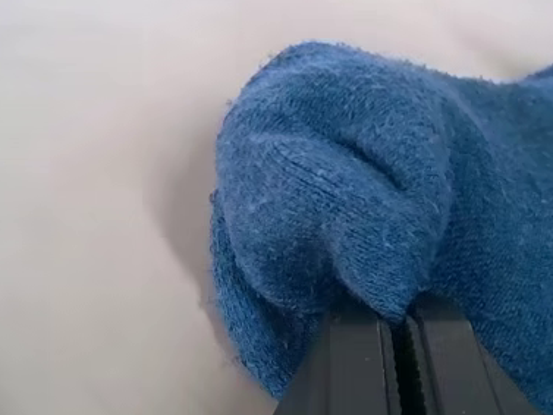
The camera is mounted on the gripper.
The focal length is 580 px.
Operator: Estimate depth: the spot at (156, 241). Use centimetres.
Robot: 12.4
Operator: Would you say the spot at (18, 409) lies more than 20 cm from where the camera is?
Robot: no
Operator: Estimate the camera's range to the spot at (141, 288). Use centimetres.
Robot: 11.6
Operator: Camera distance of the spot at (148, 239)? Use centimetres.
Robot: 12.5
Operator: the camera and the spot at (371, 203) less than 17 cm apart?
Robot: yes
